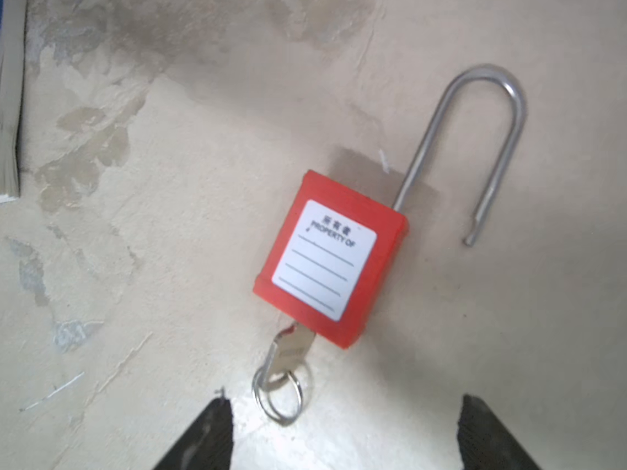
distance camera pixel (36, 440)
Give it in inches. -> 7.4 inches.
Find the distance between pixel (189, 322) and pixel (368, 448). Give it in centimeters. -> Just about 8.6 centimeters.
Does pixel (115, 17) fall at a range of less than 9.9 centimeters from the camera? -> no
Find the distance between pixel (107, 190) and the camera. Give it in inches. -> Somewhere near 7.3 inches.
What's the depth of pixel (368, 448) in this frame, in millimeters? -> 137 millimeters.
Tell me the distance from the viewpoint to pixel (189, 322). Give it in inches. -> 6.5 inches, roughly.
